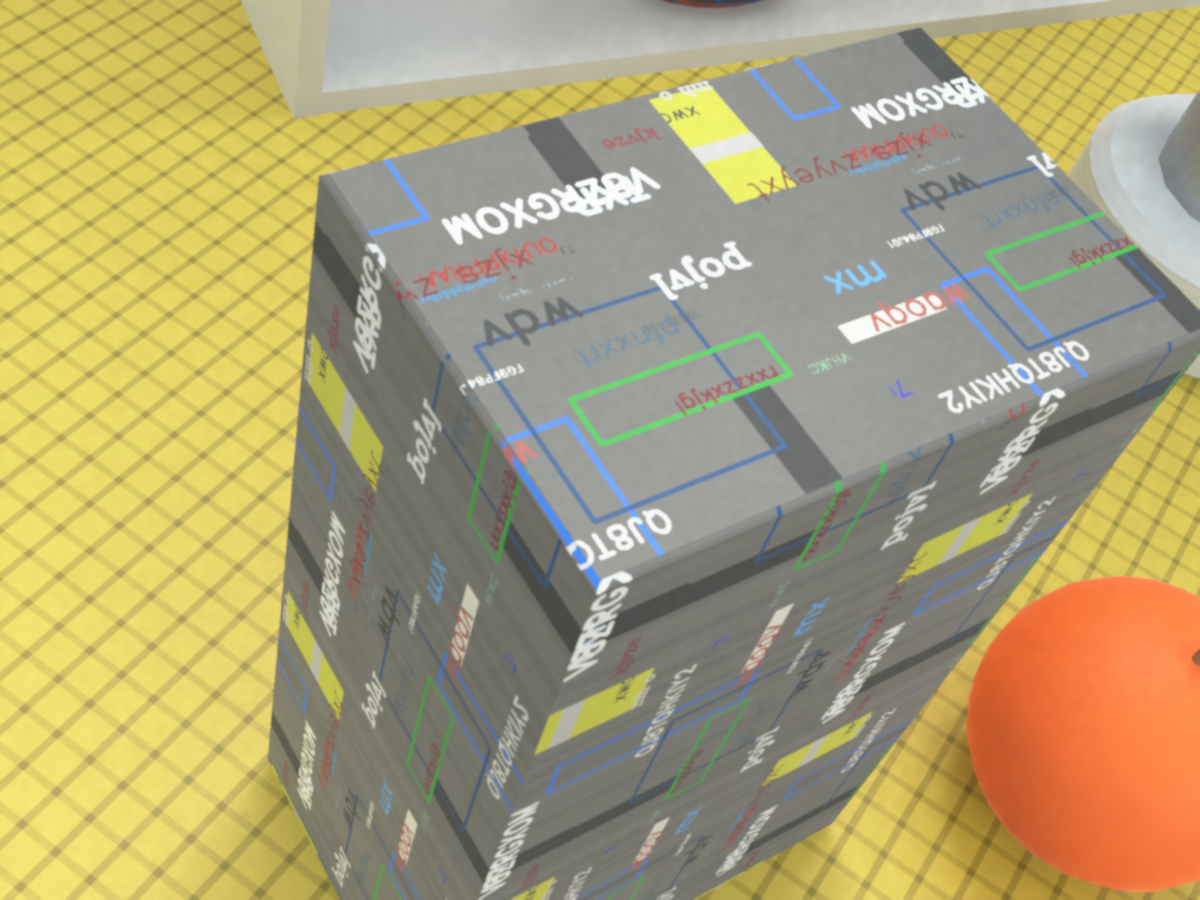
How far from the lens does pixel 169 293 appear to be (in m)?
0.359

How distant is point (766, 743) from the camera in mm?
231

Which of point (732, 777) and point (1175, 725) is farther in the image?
point (1175, 725)

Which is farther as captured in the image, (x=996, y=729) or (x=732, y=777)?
(x=996, y=729)

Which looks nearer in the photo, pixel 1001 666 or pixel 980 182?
pixel 980 182

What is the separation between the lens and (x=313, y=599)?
23.3cm

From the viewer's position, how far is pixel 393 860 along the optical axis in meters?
0.241

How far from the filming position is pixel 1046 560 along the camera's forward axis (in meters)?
0.365

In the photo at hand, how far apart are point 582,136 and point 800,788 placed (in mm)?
131

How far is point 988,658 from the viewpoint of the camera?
305mm

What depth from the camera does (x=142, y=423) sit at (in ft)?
1.098

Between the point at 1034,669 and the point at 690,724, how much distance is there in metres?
0.113

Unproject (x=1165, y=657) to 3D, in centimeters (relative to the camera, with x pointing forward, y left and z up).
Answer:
(28.2, -10.4, -3.8)

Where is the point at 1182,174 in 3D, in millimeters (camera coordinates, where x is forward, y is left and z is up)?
(400, -152, 72)

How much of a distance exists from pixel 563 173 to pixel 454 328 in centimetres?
3.0

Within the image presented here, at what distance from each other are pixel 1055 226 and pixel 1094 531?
0.632 feet

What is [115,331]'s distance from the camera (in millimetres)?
349
